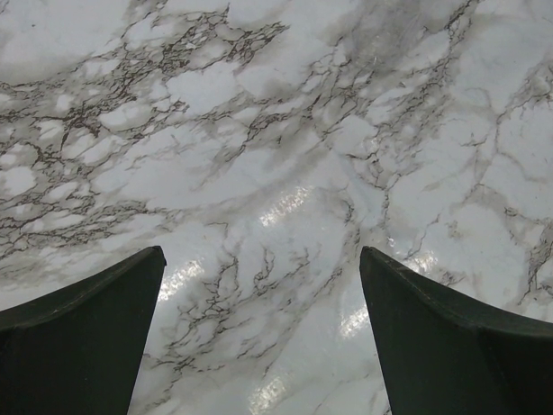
> How far away does pixel column 350, row 116 sit from the point where this was shot?
A: 31.1 cm
B: 18.8 cm
C: 51.6 cm
D: 85.4 cm
A: 31.1 cm
> Out of pixel column 9, row 222 and pixel column 521, row 148, which one is the farther away?
A: pixel column 9, row 222
B: pixel column 521, row 148
B: pixel column 521, row 148
> Pixel column 499, row 164 from pixel column 521, row 148, distance?
A: 3.1 cm
B: 6.1 cm
A: 3.1 cm
